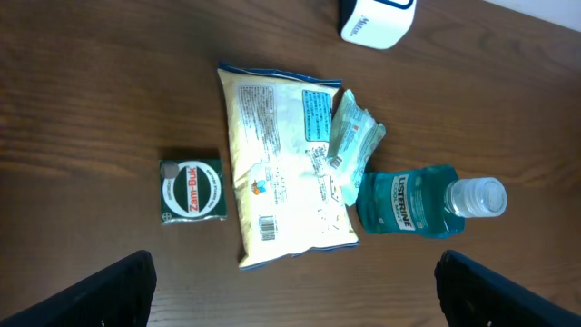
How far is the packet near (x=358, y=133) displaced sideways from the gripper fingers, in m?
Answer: 0.079 m to the right.
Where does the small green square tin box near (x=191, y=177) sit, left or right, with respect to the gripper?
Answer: Left, as far as I can tell.
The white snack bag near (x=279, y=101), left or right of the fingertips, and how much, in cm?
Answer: It comes to 1.4 cm to the left.
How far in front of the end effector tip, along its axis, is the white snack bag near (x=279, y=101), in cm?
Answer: Something like 22.2 cm.
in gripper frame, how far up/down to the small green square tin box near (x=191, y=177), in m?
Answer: You'd move 0.069 m down.
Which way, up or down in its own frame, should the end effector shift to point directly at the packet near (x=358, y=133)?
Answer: The gripper should go down.
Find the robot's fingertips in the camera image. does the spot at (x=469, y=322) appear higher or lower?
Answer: In the camera image, the spot at (x=469, y=322) appears lower than the robot's fingertips.
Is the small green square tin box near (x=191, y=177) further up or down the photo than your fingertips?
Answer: The small green square tin box near (x=191, y=177) is further up in the photo.
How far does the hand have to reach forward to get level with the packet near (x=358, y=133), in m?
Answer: Roughly 0.269 m.
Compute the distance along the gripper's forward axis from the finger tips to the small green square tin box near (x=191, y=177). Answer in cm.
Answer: Something like 18.5 cm.
